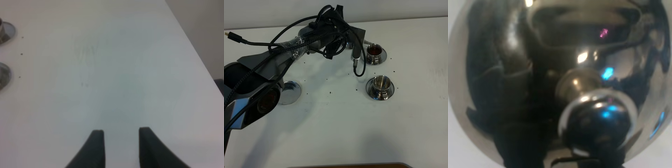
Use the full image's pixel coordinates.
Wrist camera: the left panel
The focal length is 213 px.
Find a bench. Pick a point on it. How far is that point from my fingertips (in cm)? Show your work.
Where the fingertips would meet: at (117, 137), depth: about 12.0 cm
Bench: at (122, 70), depth: about 50.9 cm
Ahead = object depth - fingertip depth = 50.9 - 12.0 = 38.9 cm
Right of the fingertips: about 2.1 cm
Down from the fingertips: about -6.4 cm
Distance = sqrt(ahead^2 + right^2 + down^2) = sqrt(38.9^2 + 2.1^2 + (-6.4)^2) = 39.5 cm
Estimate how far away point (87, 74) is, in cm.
49.4
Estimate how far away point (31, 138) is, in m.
0.393
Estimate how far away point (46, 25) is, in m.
0.595
